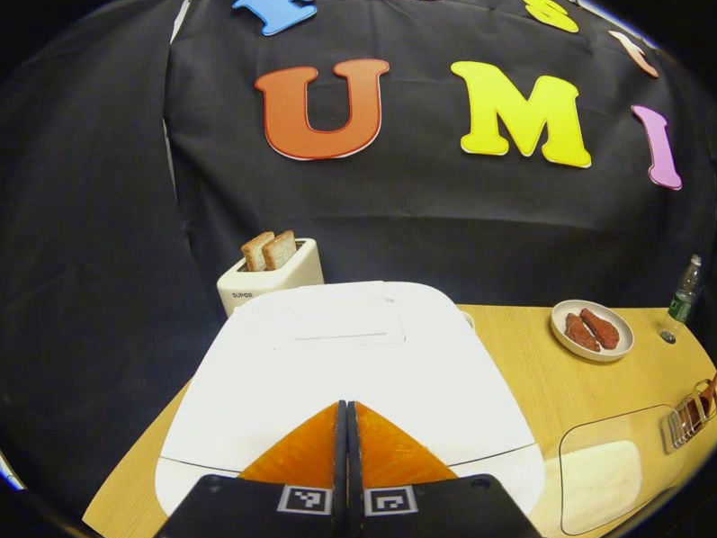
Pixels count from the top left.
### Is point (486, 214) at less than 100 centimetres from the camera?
Yes

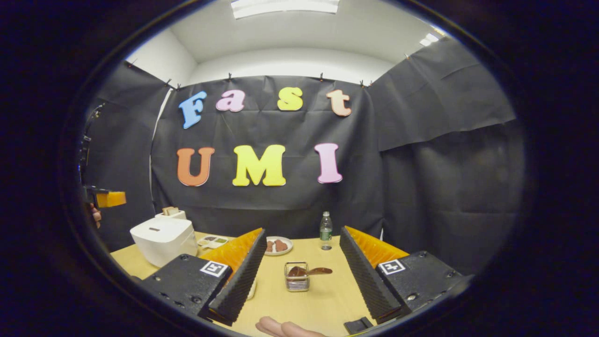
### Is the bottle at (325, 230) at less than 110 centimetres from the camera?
Yes

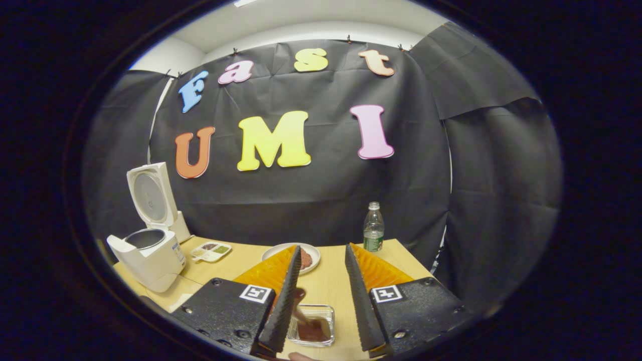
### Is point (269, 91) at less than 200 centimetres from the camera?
Yes

